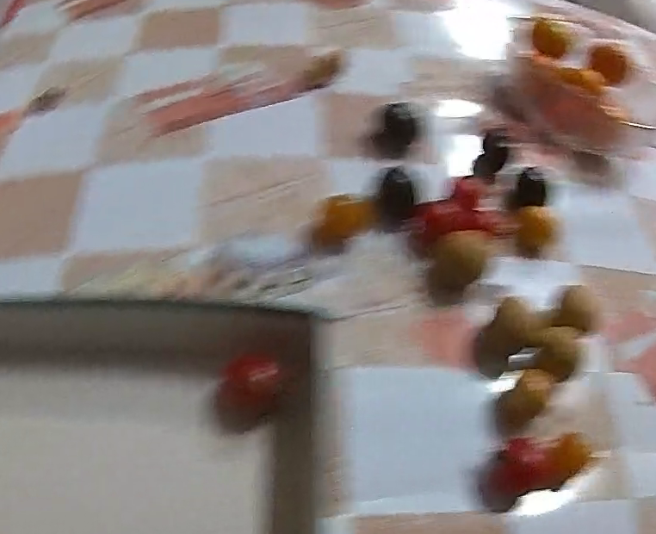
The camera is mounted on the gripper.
I need the actual distance from the spot at pixel x=291, y=150 to the white tray at pixel x=87, y=512, not the on-screen one. Answer in a sentence. The estimated distance from the white tray at pixel x=87, y=512 to the spot at pixel x=291, y=150 is 21.7 centimetres.
I need the actual distance from the spot at pixel x=38, y=331 to the spot at pixel x=295, y=377, not the on-screen one. Answer in a sentence. The estimated distance from the spot at pixel x=295, y=377 to the spot at pixel x=38, y=331 is 11.3 centimetres.
I need the actual distance from the spot at pixel x=511, y=329 to the spot at pixel x=108, y=299, not the on-screen one. Answer in a sentence. The estimated distance from the spot at pixel x=108, y=299 to the spot at pixel x=511, y=329 is 16.8 centimetres.
I need the actual distance from the spot at pixel x=176, y=356 to the spot at pixel x=522, y=151, not the on-screen one. Answer in a sentence. The estimated distance from the spot at pixel x=522, y=151 to the spot at pixel x=176, y=356 is 24.7 centimetres.
the depth at the white tray at pixel x=87, y=512? Answer in a sentence. The camera depth at the white tray at pixel x=87, y=512 is 17.3 centimetres.
Is the separation between the spot at pixel x=295, y=377 and the camera under 40 centimetres? yes
Camera distance of the spot at pixel x=291, y=150? Use a full sentence. The distance from the camera to the spot at pixel x=291, y=150 comes out to 30.1 centimetres.
